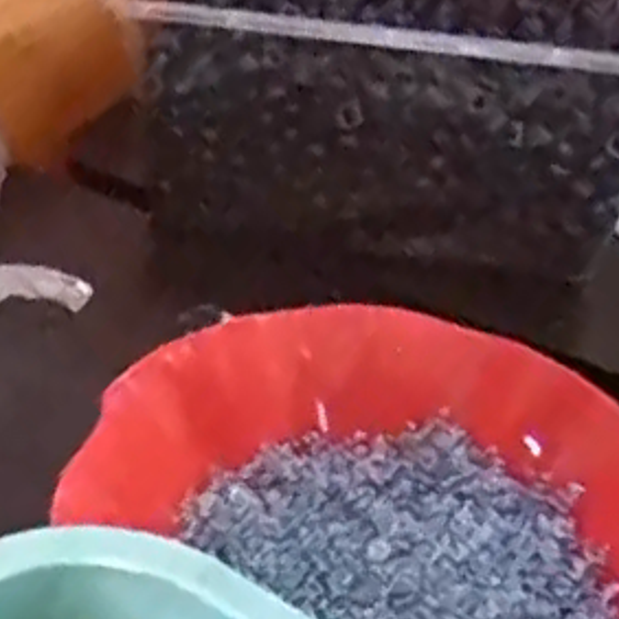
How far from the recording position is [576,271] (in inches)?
28.01

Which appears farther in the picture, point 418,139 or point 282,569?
point 418,139

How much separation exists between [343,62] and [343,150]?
0.196ft

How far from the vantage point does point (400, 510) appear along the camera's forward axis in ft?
1.647

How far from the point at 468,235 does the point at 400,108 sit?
0.097 meters

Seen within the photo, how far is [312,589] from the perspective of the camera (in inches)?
18.34

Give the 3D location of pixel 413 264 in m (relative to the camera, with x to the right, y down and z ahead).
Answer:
(0.060, -0.026, 0.717)

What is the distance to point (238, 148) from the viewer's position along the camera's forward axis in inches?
26.34

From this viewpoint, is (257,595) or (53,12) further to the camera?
(53,12)

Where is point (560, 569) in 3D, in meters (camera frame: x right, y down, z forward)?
(0.094, 0.097, 0.472)

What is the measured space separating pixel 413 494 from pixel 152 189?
27.2 centimetres

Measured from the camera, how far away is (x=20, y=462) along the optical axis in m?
0.564

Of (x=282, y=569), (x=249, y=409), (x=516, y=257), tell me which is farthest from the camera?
(x=516, y=257)

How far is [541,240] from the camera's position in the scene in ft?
2.265

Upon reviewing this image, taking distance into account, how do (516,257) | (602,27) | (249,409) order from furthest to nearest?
(602,27)
(516,257)
(249,409)

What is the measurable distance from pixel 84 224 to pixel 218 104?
129 mm

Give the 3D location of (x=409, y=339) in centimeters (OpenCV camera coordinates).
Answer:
(4.4, 1.3, 54.7)

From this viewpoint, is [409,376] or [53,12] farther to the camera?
[53,12]

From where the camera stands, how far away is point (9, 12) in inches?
30.74

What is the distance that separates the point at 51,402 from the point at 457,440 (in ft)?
0.638

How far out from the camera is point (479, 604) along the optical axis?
450 millimetres

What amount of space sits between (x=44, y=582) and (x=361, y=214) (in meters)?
0.382

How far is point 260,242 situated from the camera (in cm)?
70.7
